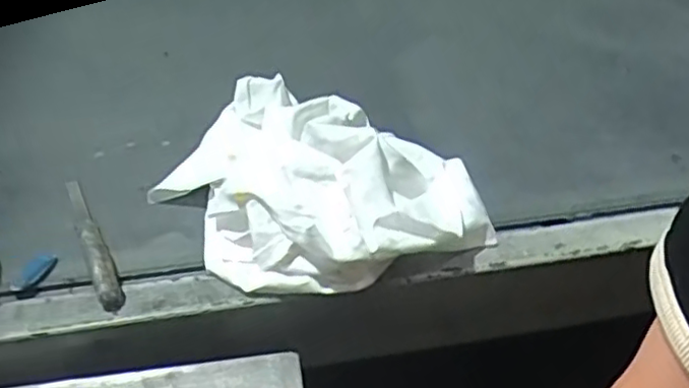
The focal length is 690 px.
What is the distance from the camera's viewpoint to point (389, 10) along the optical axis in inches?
36.46

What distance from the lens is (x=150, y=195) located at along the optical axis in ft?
2.008

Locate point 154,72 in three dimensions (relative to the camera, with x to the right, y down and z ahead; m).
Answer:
(-0.148, -0.095, 0.536)

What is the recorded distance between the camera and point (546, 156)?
0.667 m

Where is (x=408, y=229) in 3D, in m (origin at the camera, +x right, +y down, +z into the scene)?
(0.046, 0.025, 0.498)

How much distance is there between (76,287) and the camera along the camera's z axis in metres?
0.525

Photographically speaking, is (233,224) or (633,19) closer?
(233,224)

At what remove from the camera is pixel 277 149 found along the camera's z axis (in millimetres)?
564

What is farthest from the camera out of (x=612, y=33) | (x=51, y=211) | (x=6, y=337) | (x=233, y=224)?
(x=612, y=33)

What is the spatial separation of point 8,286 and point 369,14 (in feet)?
1.854

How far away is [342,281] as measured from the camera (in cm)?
50.2

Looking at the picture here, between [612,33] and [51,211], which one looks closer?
[51,211]

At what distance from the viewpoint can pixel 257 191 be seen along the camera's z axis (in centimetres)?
51.8

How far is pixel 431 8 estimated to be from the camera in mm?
978

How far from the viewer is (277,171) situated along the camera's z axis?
53.0cm

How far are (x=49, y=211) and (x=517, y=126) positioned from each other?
454 mm

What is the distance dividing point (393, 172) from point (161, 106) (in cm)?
23.4

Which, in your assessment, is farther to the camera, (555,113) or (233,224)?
(555,113)

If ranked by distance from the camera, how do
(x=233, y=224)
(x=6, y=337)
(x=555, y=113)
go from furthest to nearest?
(x=555, y=113) > (x=233, y=224) > (x=6, y=337)

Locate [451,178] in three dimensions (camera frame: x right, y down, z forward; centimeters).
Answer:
(8.9, -1.3, 56.9)

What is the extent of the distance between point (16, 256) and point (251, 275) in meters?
0.207

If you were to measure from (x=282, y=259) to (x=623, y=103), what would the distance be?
46.1 cm

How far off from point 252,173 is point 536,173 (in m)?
0.267
